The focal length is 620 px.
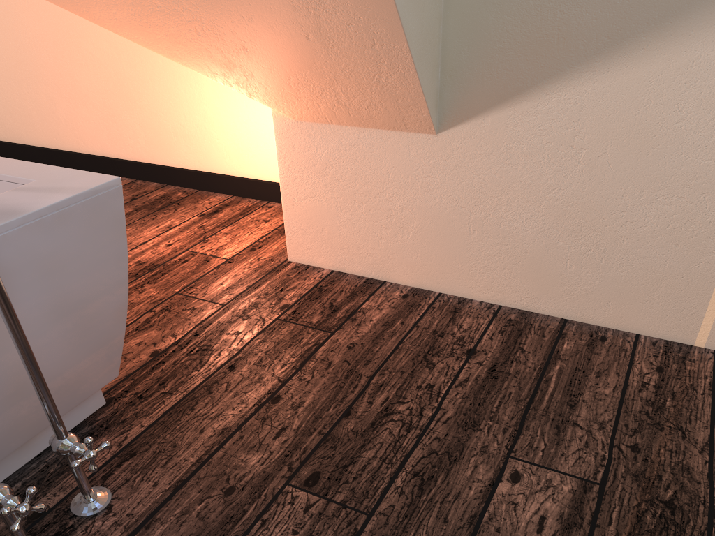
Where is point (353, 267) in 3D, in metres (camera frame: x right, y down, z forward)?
(-0.01, -0.09, 2.27)

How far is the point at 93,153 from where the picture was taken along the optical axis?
3.41 m

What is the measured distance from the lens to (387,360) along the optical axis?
1.81 meters

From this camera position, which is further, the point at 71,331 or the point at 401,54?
the point at 401,54

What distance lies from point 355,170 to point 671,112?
941 millimetres

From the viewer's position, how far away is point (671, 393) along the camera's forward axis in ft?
5.41

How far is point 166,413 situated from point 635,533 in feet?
3.78

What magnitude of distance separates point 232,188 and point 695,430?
7.42 ft

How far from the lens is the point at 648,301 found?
1.82 meters

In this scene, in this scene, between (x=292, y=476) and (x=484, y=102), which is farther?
(x=484, y=102)

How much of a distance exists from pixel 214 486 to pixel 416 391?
1.91ft

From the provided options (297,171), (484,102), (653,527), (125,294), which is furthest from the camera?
(297,171)

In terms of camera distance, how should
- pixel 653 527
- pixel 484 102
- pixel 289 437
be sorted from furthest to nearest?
pixel 484 102, pixel 289 437, pixel 653 527

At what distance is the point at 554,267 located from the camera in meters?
1.90

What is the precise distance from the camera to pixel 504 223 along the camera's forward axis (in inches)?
74.9

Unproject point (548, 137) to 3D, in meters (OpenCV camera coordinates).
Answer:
(0.53, -0.43, 1.71)

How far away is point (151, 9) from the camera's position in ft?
5.78

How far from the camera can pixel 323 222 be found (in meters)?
2.22

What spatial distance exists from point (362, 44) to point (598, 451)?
117 cm

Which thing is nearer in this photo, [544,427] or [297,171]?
[544,427]

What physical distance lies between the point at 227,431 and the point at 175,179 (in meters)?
1.96

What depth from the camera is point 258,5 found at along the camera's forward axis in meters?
1.60

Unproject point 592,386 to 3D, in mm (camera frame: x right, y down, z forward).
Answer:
(640, 255, 1685)
